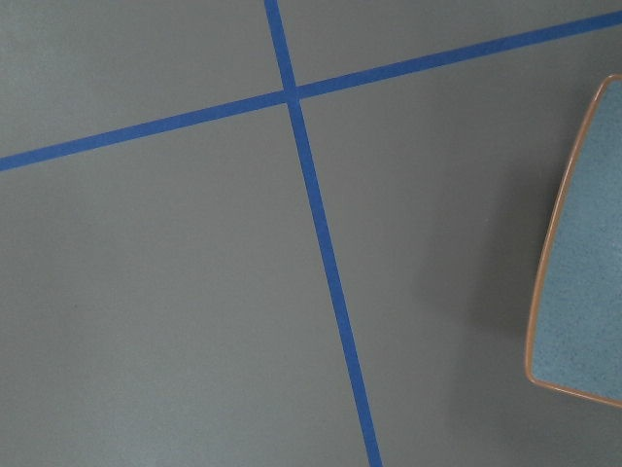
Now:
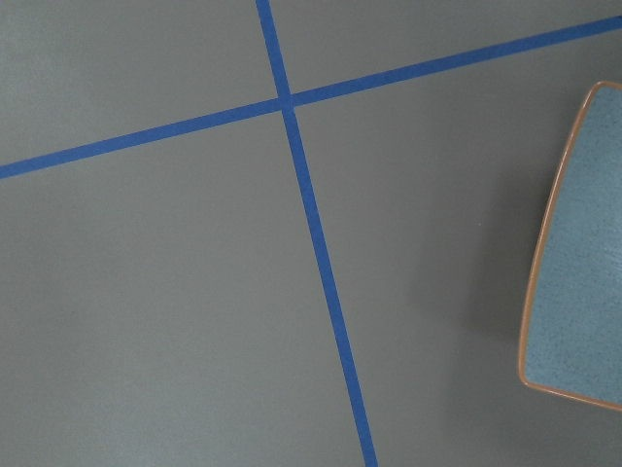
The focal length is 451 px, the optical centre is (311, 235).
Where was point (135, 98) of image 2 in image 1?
[138, 90]
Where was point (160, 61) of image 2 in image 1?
[164, 52]
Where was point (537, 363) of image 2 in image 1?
[544, 360]
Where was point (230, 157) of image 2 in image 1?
[235, 150]
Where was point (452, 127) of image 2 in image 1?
[459, 121]
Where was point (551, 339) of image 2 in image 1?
[558, 335]
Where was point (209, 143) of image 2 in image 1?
[213, 136]
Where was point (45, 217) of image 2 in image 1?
[47, 210]
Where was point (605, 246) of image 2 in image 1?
[614, 242]
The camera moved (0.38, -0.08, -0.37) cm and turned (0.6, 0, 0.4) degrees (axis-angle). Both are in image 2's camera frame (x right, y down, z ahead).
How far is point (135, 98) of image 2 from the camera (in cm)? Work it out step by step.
Same point in image 1: (138, 90)
Lens distortion: small
With the camera's turn undone = (138, 90) rotated by (-0.6, 0, -0.4) degrees = (138, 96)
Parallax in x = 138 - 135 = 3 px, too small to triangulate
Estimated depth ≈ 35.5 cm
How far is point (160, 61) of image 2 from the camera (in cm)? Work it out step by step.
Same point in image 1: (164, 52)
Lens distortion: small
With the camera's turn undone = (164, 52) rotated by (-0.6, 0, -0.4) degrees = (163, 59)
Parallax in x = 163 - 160 = 3 px, too small to triangulate
Estimated depth ≈ 35.4 cm
